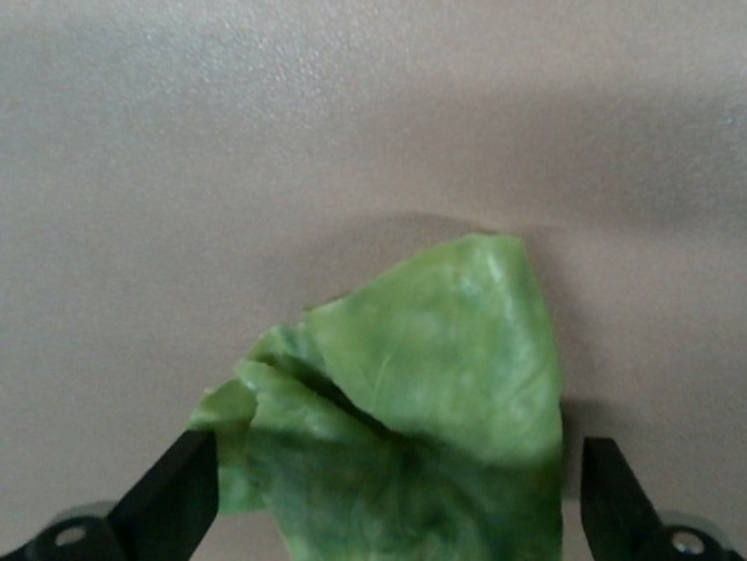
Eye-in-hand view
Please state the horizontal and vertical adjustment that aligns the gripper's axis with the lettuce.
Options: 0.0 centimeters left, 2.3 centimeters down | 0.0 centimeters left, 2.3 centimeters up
0.0 centimeters left, 2.3 centimeters up
